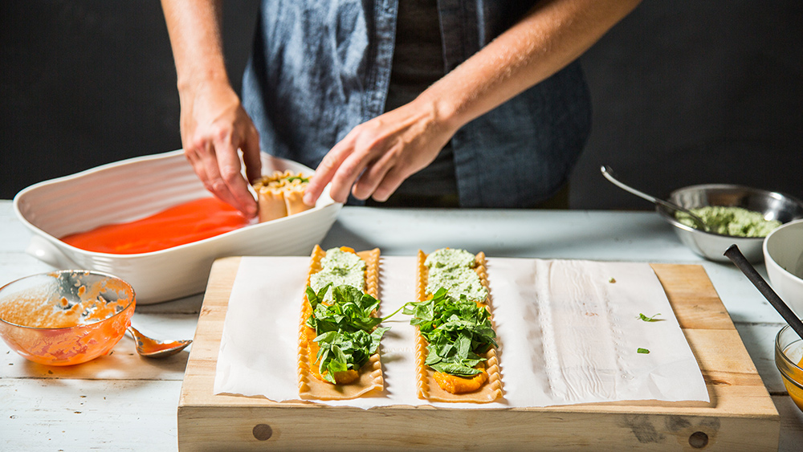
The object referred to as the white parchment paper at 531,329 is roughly 342 mm long.
